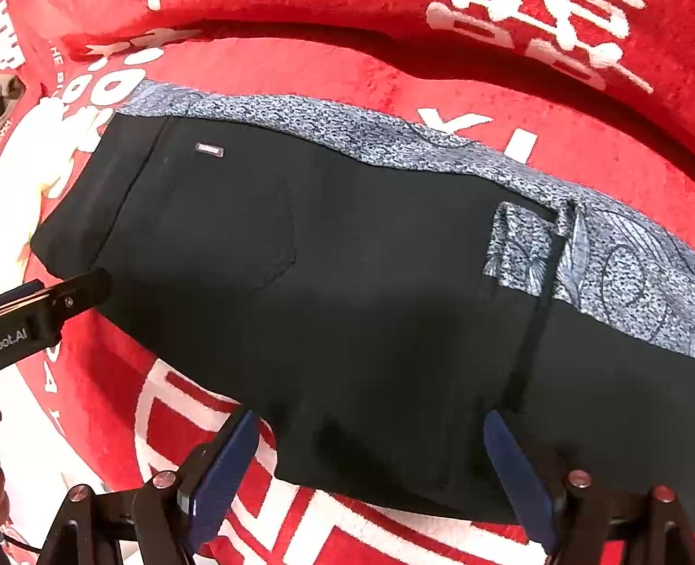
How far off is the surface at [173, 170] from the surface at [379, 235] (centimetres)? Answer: 14.8 centimetres
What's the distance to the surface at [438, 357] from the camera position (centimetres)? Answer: 14.9 centimetres
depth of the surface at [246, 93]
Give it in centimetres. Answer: 24.2 centimetres
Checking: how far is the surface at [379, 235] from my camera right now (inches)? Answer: 7.0 inches
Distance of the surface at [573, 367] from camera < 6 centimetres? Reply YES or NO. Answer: NO
